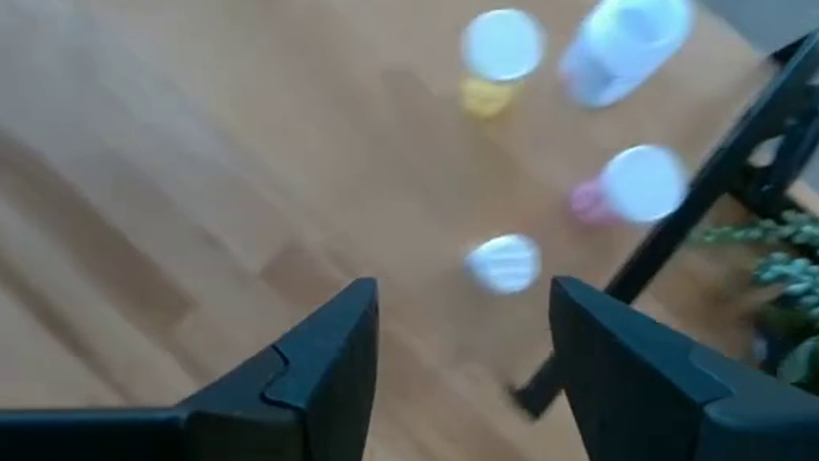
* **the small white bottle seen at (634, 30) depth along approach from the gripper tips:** 10.3 centimeters
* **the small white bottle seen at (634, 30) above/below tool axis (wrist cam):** 5.0 centimeters up
